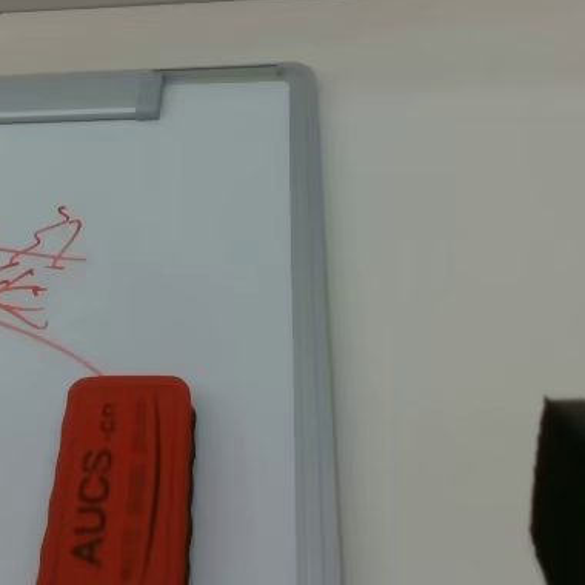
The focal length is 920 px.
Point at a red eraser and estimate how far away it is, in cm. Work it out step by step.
Pixel: (117, 478)
Opposite edges: (54, 478), (191, 484)
Size in pixels = √((191 − 54)² + (484 − 478)²) = 137 px
Real size ≈ 5.7 cm
Distance = focal length × real size / size in pixels = 920 × 5.7 / 137 = 38.3 cm
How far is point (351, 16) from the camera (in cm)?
64.5
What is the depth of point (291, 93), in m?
0.58
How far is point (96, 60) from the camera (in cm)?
65.2
